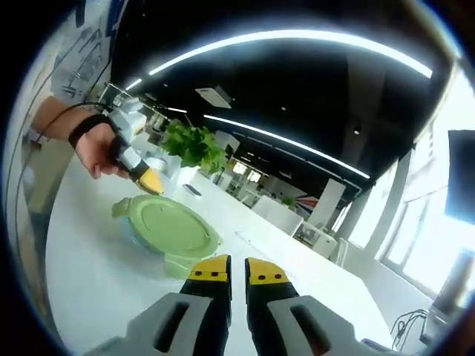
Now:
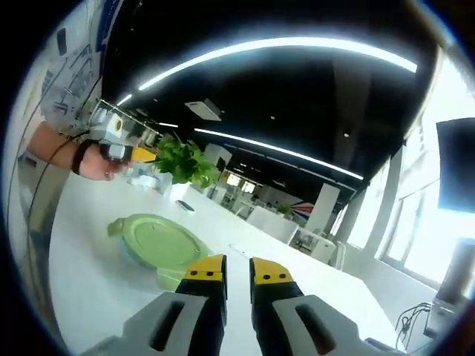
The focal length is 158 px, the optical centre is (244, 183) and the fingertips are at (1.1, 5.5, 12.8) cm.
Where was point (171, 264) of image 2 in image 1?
[179, 250]
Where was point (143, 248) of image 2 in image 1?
[150, 232]
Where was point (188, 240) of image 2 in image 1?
[197, 224]
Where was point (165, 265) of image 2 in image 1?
[174, 251]
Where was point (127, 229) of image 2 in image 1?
[133, 210]
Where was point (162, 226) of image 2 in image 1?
[171, 208]
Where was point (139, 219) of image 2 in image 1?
[147, 200]
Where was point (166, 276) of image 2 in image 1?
[174, 262]
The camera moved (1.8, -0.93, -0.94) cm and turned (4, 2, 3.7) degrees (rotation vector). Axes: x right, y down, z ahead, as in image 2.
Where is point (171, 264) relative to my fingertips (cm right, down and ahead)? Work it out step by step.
Match in image 1: (179, 250)
Lens distortion: too large to triangulate
Depth ≈ 18.3 cm
Right of the camera ≈ -10.4 cm
Down from the camera ≈ 11.5 cm
From the fingertips = (right, down, depth) - fingertips = (-10.4, 11.5, 18.3) - (1.1, 5.5, 12.8) = (-11.5, 6.0, 5.5) cm
Would the fingertips close on that exact spot? no
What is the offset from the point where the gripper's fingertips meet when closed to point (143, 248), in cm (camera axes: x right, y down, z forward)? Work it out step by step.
Match in image 1: (150, 232)
Lens distortion: too large to triangulate
Depth ≈ 17.9 cm
Right of the camera ≈ -14.6 cm
Down from the camera ≈ 9.5 cm
From the fingertips = (right, down, depth) - fingertips = (-14.6, 9.5, 17.9) - (1.1, 5.5, 12.8) = (-15.7, 4.0, 5.1) cm
Would the fingertips close on that exact spot? no
